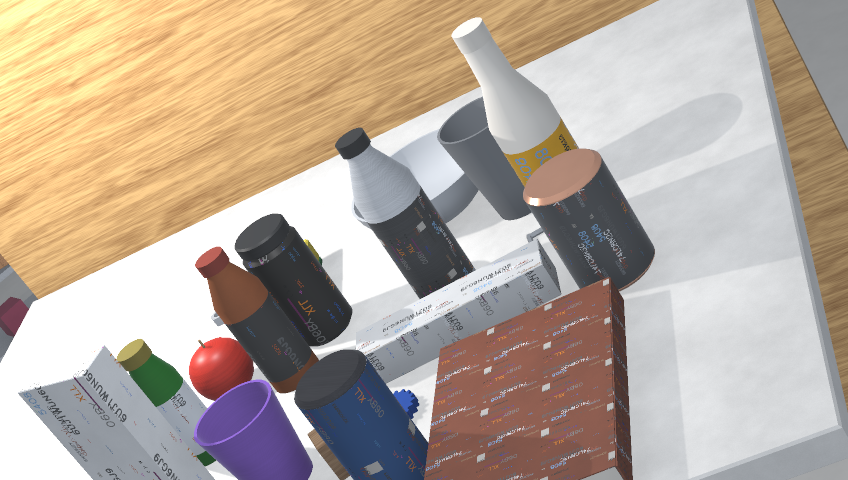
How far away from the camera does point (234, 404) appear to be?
1.353 m

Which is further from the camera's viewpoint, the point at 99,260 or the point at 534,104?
the point at 99,260

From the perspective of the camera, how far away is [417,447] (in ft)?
3.994

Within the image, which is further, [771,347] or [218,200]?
[218,200]

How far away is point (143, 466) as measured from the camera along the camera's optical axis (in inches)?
52.36

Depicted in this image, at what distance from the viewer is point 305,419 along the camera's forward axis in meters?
1.419

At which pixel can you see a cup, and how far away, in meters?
(258, 441), 1.292 meters

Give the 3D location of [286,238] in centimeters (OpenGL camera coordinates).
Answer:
(-13.2, 0.1, -147.2)

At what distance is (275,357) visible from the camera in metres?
1.456

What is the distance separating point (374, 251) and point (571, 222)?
0.395 m

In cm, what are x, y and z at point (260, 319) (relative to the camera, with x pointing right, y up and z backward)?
(-15.3, -7.5, -143.9)

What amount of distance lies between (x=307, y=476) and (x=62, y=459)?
0.407 m

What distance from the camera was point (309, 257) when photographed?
4.880ft

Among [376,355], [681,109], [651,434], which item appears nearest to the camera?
[651,434]

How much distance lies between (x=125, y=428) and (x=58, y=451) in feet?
1.236

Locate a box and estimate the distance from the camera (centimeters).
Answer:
(459, 311), 135.7 centimeters

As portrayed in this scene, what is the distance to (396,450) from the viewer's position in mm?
1202

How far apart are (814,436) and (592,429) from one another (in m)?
0.167

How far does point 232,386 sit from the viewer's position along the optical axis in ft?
4.922
